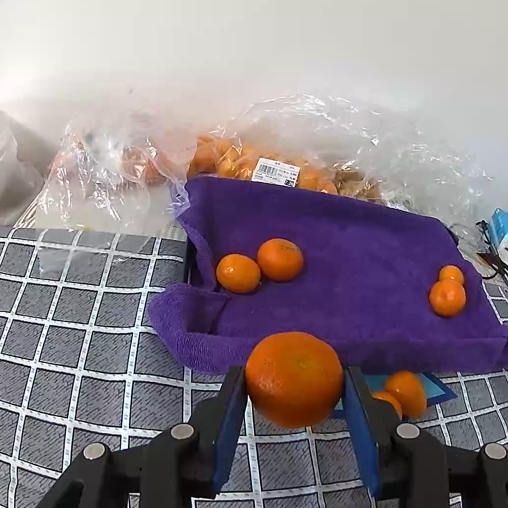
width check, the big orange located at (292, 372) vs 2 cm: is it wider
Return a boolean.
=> true
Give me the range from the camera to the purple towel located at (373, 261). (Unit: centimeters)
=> Around 33.6 cm.
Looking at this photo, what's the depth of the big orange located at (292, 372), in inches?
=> Its depth is about 4.2 in.
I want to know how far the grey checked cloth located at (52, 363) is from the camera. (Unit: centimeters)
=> It's roughly 16.7 cm from the lens.
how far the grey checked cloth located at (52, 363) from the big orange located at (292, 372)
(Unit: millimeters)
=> About 190 mm apart.
